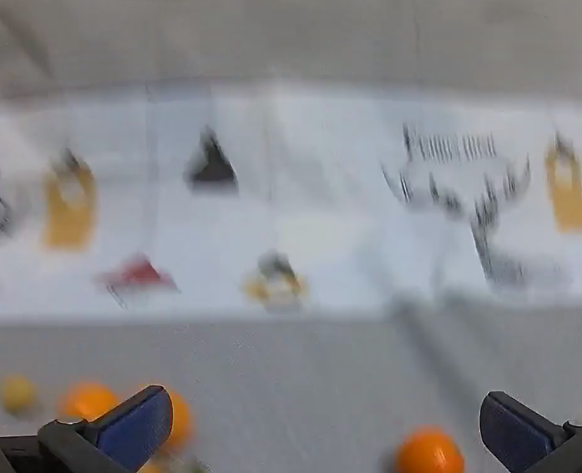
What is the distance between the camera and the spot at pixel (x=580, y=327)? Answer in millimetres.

343 millimetres

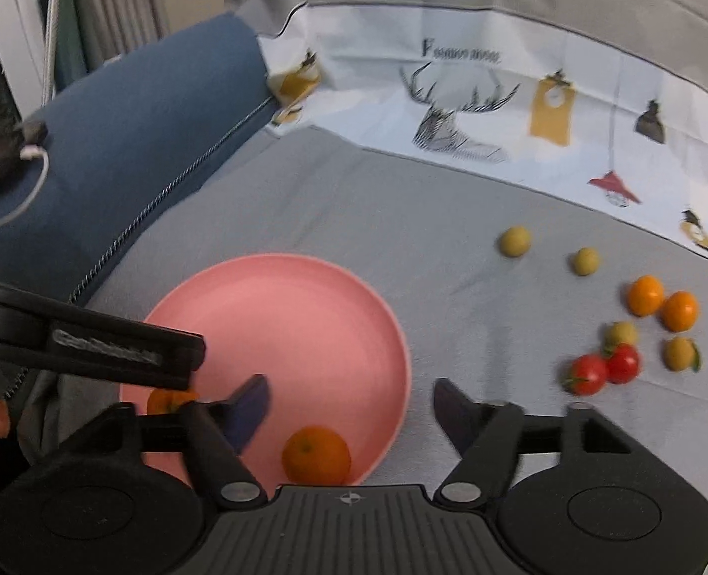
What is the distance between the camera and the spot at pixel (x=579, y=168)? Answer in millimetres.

417 millimetres

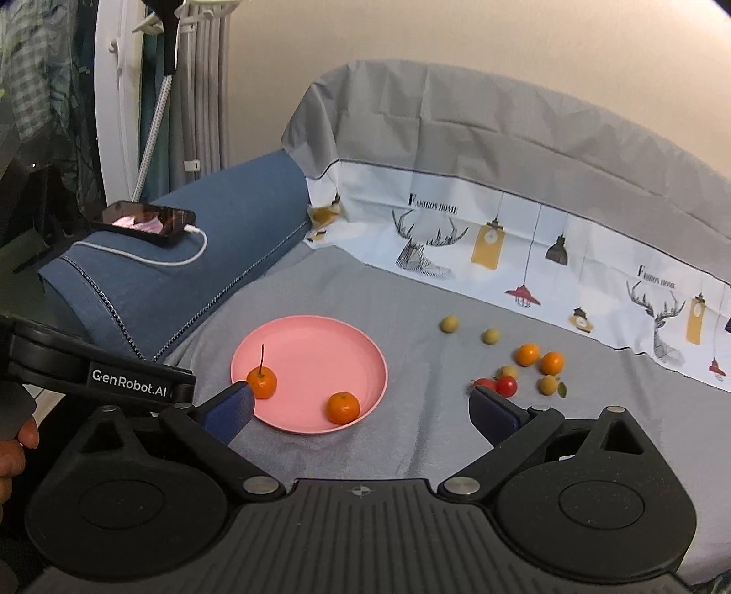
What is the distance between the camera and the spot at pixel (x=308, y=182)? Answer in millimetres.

722 millimetres

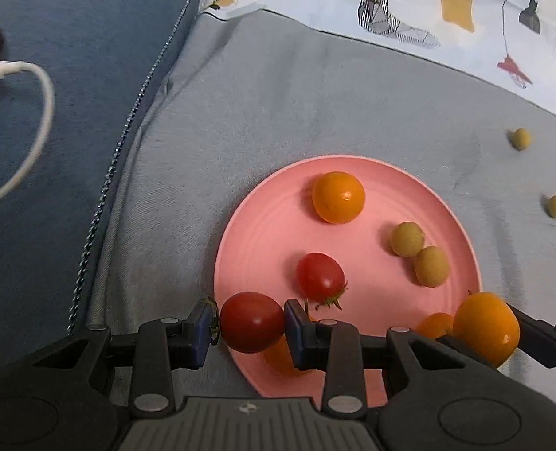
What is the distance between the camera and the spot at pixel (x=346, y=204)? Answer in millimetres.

233 millimetres

